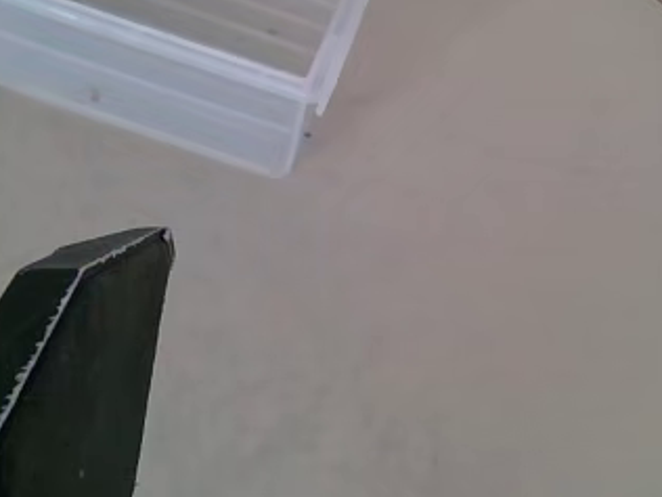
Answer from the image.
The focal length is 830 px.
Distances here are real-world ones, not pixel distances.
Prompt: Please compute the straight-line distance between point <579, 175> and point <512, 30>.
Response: ~6.7 centimetres

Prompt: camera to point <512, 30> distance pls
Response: ~30.1 centimetres

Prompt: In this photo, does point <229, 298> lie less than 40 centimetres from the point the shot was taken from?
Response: yes

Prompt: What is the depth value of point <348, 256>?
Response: ~23.5 centimetres

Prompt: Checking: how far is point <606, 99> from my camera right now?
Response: ~29.0 centimetres

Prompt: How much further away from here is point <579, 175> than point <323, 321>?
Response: ~4.6 centimetres

